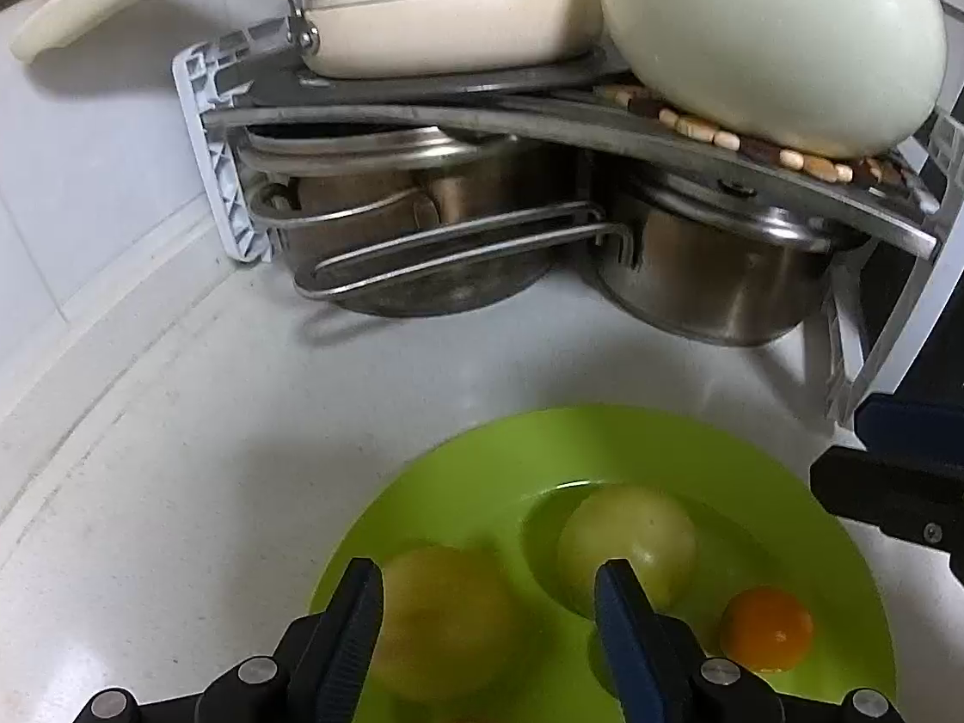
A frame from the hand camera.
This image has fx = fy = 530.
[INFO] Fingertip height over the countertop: 6.8 cm.
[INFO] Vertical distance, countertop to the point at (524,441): 1.9 cm.
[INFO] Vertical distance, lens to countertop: 19.2 cm.
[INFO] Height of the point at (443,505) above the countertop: 1.6 cm.
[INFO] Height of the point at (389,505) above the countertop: 2.0 cm.
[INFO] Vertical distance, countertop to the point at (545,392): 0.0 cm.
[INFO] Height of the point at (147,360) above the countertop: 0.0 cm.
